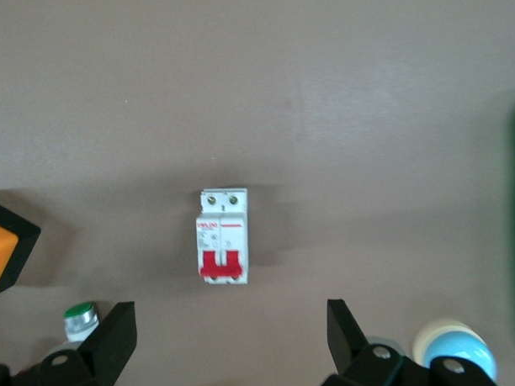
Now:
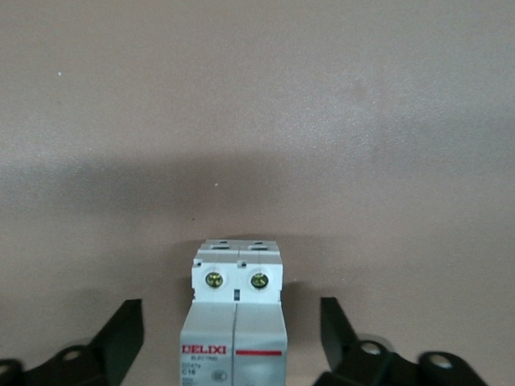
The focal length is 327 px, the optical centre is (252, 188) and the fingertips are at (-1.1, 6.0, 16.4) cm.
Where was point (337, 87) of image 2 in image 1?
[276, 102]
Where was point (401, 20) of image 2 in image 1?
[311, 63]
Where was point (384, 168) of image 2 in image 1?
[306, 145]
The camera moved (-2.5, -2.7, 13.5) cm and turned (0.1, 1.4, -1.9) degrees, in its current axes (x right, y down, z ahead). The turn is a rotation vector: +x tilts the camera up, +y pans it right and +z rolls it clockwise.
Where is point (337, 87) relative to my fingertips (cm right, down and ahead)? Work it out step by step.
Same point in image 1: (276, 102)
Lens distortion: small
Without the rotation = (276, 102) rotated by (-0.1, -1.4, 1.9) degrees = (271, 103)
Parallax in x = 271 - 337 = -66 px
Pixels from centre = 271 - 252 = 19 px
Depth = (focal length · move right - pixels from centre · move ahead) / parallax = (327 · (-2.5) - 19 · 13.5) / (-66) = (-817.5 - 256.5) / (-66) = -1074 / (-66) = 16.3 cm
Right of the camera = (x - centre x) · depth / focal length = (337 - 252) · 16.3 / 327 = 4.2 cm
Down from the camera = (y - centre y) · depth / focal length = (87 - 188) · 16.3 / 327 = -5.0 cm
From the fingertips = (right, down, depth) - fingertips = (4.2, -5.0, 16.3) - (-1.1, 6.0, 16.4) = (5.3, -11.0, -0.1) cm
Would the fingertips close on that exact spot? no
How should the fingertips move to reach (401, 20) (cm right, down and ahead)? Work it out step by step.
Same point in image 1: (311, 63)
Lens distortion: small
Without the rotation = (311, 63) rotated by (-0.1, -1.4, 1.9) degrees = (307, 66)
Parallax in x = 307 - 401 = -94 px
Pixels from centre = 307 - 252 = 55 px
Depth = (focal length · move right - pixels from centre · move ahead) / parallax = (327 · (-2.5) - 55 · 13.5) / (-94) = (-817.5 - 742.5) / (-94) = -1560 / (-94) = 16.6 cm
Right of the camera ≈ 7.7 cm
Down from the camera ≈ -8.6 cm
From the fingertips = (right, down, depth) - fingertips = (7.7, -8.6, 16.6) - (-1.1, 6.0, 16.4) = (8.8, -14.6, 0.2) cm
Would the fingertips close on that exact spot? no
